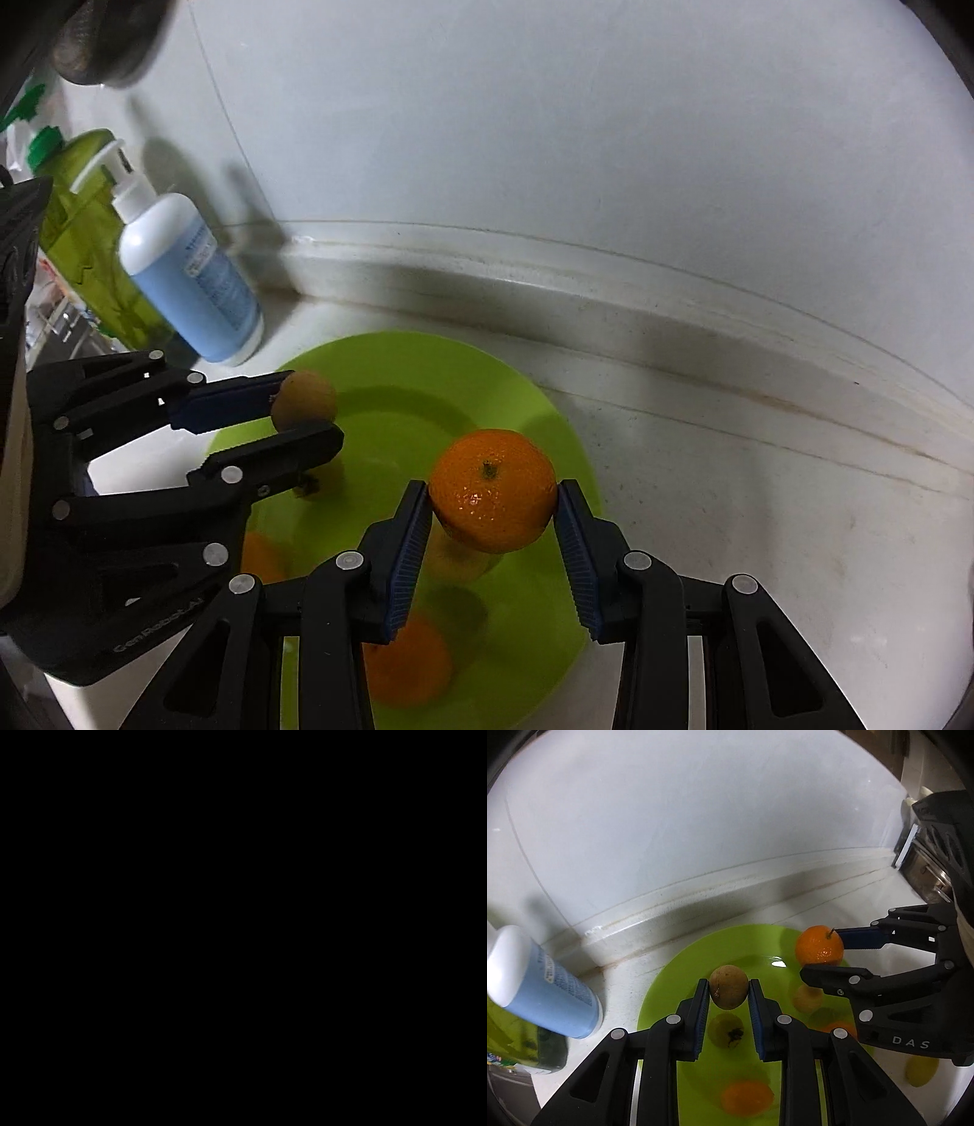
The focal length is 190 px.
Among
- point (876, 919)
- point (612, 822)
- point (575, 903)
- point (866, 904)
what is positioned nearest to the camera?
point (612, 822)

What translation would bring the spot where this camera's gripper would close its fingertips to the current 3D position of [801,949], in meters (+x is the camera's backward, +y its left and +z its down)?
(-0.005, -0.056, -0.025)

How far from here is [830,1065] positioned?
0.176 ft

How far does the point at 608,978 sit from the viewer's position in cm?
17.9

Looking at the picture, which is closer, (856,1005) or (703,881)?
(856,1005)

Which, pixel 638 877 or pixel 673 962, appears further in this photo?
pixel 673 962

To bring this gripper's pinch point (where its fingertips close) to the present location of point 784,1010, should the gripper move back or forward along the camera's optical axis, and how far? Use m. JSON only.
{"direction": "forward", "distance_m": 0.028}

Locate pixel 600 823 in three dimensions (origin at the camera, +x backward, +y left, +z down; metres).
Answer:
(-0.095, 0.094, -0.083)

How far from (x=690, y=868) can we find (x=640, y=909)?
6.4 cm

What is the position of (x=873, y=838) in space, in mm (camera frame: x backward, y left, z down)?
(-261, -304, -205)

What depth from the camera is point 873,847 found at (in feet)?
0.94

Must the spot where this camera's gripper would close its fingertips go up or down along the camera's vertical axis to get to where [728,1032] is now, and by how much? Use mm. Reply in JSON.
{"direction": "down", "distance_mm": 35}

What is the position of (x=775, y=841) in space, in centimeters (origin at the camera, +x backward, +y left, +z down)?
(-18.6, -5.3, -10.8)

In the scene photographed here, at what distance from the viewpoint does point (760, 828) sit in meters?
0.17

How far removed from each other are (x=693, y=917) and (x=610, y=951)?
10.1 cm

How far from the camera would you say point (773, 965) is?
184mm

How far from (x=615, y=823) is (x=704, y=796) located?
0.07 metres

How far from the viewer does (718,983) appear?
10.8cm

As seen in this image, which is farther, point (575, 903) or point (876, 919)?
point (876, 919)

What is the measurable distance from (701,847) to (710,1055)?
18.3 cm

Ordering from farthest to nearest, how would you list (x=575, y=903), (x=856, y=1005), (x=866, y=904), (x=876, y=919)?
(x=866, y=904)
(x=876, y=919)
(x=575, y=903)
(x=856, y=1005)

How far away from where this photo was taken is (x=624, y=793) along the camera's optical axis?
0.09 metres

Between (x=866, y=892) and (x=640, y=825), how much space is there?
36.8 cm

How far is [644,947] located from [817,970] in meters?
0.18

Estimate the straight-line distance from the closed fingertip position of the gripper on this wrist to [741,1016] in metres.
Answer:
0.05

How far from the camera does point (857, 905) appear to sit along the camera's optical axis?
25.5 centimetres

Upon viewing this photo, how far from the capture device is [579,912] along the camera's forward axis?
5.44 inches
